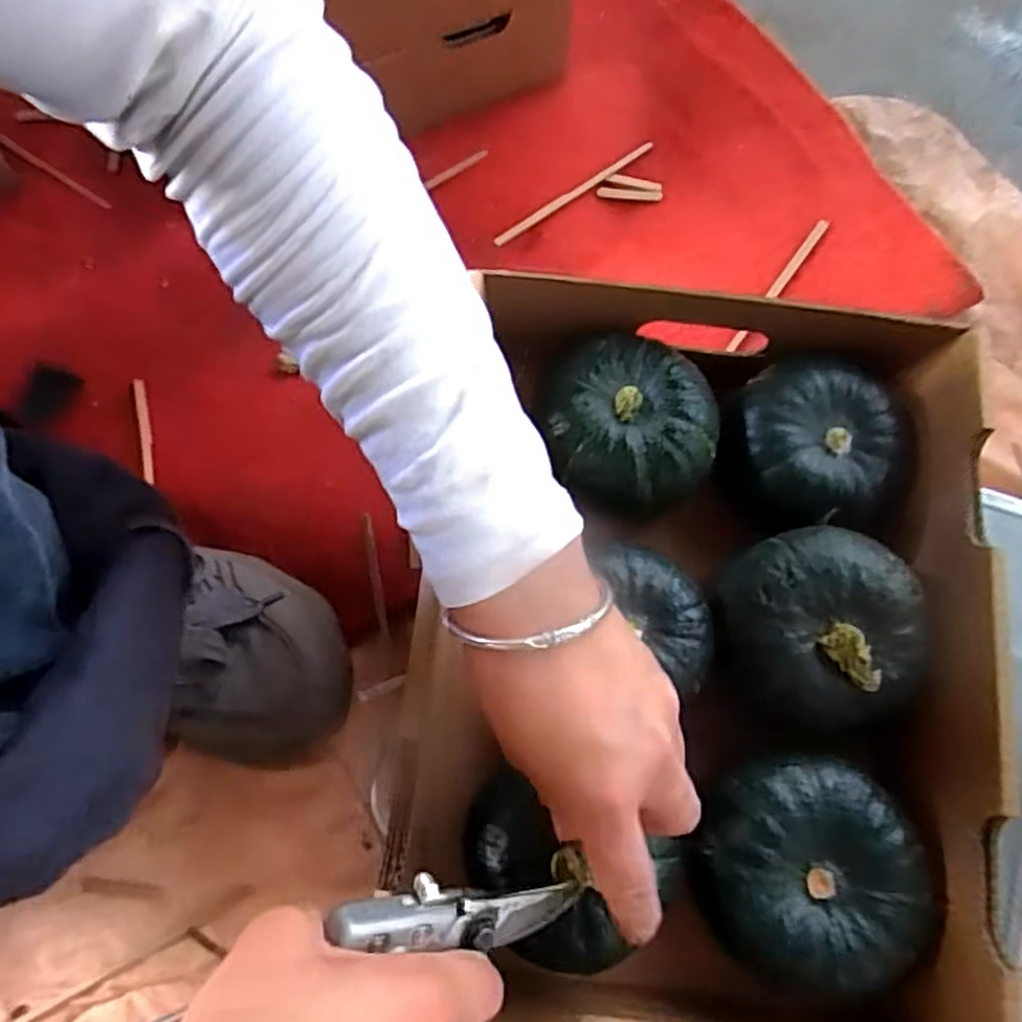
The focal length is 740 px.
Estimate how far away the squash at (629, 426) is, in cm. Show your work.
Opposite edges: (630, 334), (630, 520)
True size ≈ 10.0 cm
Size in the image = 520 − 334 = 186 px
Distance = focal length × true size ÷ size in the image = 740 × 10.0 ÷ 186 = 39.8 cm
